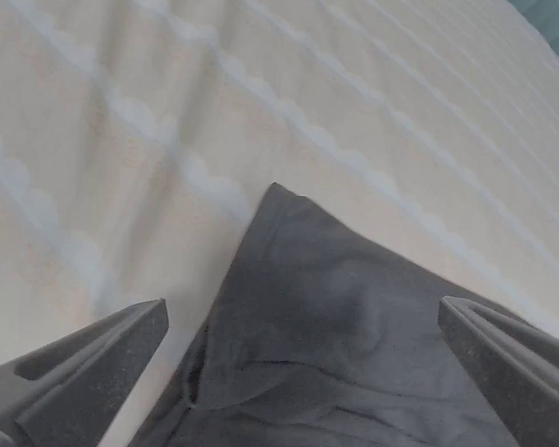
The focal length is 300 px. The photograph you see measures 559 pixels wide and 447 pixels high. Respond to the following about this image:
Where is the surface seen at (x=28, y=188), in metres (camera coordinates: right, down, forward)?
(-0.131, -0.012, 0.128)

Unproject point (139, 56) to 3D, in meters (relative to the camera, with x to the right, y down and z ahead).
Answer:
(-0.095, -0.106, 0.165)

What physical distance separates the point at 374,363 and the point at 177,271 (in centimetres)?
12.1

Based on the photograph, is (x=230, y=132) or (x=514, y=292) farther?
(x=514, y=292)

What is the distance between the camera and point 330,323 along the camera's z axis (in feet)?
0.524

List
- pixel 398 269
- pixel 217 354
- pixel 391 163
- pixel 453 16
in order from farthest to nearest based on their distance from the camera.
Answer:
pixel 453 16 → pixel 391 163 → pixel 398 269 → pixel 217 354

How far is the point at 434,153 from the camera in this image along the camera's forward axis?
243 millimetres

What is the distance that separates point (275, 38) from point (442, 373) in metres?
0.283

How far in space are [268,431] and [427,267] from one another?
15.2cm

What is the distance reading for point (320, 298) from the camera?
0.533 ft

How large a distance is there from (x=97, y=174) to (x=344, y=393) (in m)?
0.175

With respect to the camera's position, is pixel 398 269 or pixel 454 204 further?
pixel 454 204

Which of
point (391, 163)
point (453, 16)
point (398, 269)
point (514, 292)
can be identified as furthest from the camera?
point (453, 16)

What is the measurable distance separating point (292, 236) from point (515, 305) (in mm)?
242

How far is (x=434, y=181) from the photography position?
234 millimetres

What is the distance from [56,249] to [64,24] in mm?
154

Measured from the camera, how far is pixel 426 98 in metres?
0.264

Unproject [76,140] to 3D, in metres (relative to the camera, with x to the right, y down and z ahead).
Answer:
(-0.113, -0.041, 0.142)

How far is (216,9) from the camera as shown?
19.4 centimetres

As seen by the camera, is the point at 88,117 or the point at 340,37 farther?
the point at 340,37

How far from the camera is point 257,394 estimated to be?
0.444 feet

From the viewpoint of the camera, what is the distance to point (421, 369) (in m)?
0.176

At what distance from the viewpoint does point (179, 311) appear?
5.66 inches
